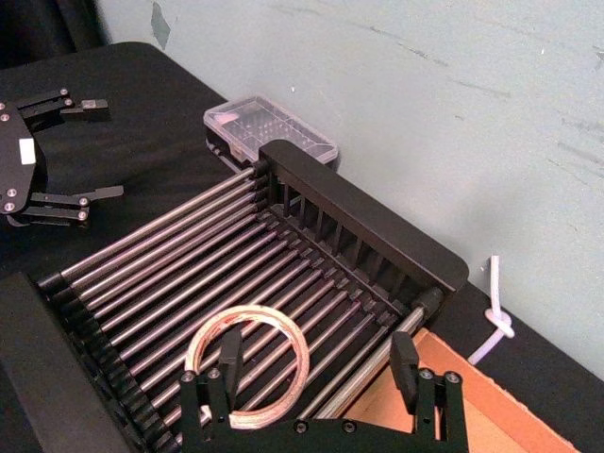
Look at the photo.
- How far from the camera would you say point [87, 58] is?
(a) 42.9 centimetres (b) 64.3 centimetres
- b
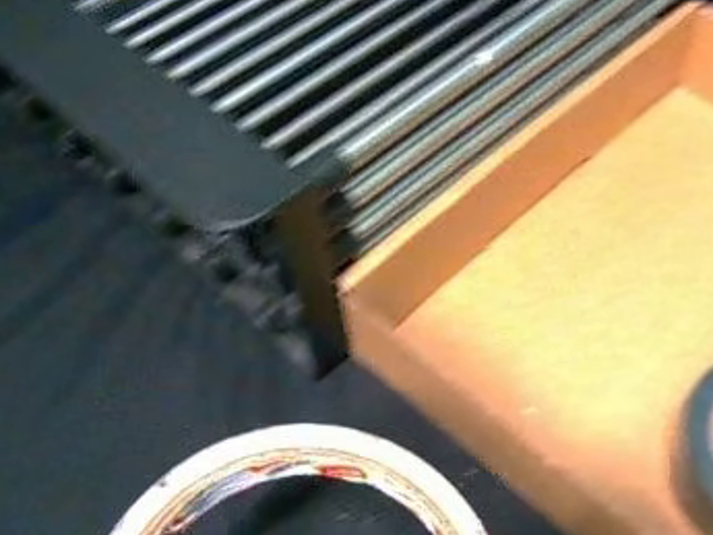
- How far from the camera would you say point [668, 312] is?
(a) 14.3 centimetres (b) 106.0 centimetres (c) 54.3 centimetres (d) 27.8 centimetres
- d
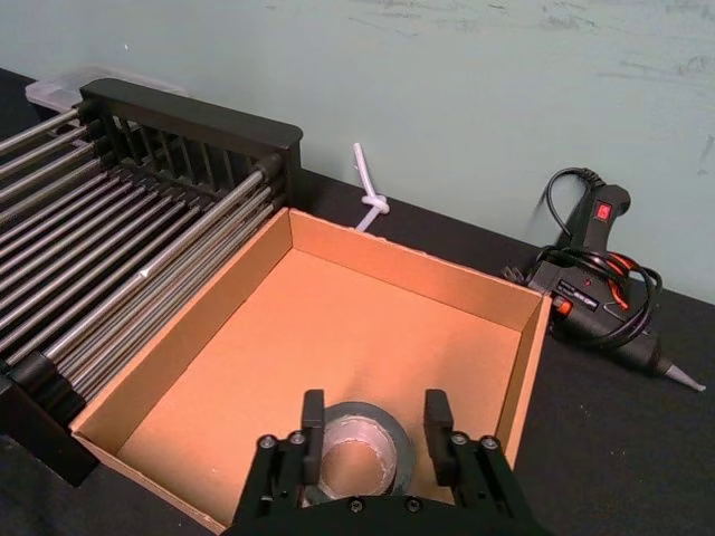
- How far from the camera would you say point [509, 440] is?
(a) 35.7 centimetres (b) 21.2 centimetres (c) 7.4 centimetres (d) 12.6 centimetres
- b
